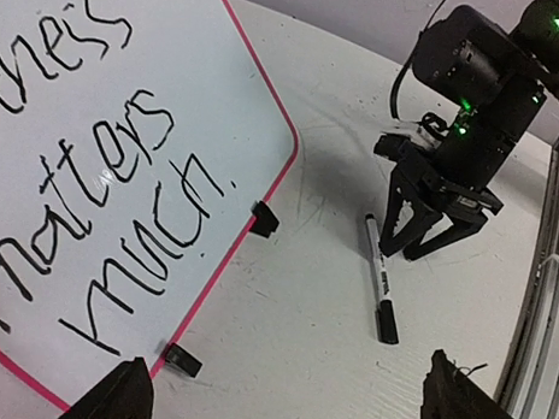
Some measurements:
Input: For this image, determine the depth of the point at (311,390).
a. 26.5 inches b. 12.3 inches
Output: b
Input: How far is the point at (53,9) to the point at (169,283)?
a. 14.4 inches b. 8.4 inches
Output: b
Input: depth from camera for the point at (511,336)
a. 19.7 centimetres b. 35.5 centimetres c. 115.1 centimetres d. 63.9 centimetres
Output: b
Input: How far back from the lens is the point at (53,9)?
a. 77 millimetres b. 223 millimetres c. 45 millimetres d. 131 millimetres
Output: b
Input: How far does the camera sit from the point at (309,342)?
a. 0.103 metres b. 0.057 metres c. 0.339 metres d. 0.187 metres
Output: c
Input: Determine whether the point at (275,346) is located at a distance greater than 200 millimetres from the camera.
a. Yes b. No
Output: a
